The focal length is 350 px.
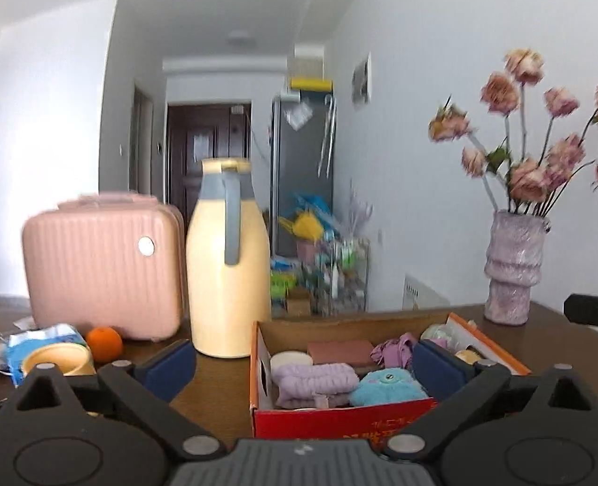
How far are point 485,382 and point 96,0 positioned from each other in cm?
346.7

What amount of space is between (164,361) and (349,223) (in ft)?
8.693

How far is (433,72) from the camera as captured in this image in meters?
1.343

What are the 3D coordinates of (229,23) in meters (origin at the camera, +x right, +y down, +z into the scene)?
(-0.729, -2.278, 3.085)

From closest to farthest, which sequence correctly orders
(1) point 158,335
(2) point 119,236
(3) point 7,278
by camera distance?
1. (2) point 119,236
2. (1) point 158,335
3. (3) point 7,278

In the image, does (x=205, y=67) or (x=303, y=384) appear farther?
(x=205, y=67)

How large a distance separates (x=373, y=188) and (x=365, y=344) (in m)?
1.794

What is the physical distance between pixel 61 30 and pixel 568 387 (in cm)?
352.1

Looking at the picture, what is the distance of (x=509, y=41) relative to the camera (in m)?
0.827

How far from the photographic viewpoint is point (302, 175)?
10.495 feet

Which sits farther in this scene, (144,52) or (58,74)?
(144,52)

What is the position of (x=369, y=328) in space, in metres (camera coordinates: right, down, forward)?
(0.111, 0.134, 0.537)

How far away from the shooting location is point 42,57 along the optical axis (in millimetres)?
2124

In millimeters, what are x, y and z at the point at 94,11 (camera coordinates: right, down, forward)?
(-1752, -1996, 2134)

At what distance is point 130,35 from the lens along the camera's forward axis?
2.677 meters

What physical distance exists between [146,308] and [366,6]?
2.522 m

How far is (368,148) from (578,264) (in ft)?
5.705

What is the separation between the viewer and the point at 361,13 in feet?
7.228

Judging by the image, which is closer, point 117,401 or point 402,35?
point 117,401

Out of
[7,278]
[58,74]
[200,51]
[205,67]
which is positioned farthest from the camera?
[205,67]

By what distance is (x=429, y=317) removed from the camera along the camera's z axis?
1.787ft

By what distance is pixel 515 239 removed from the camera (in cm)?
62.8

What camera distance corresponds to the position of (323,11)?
8.757ft
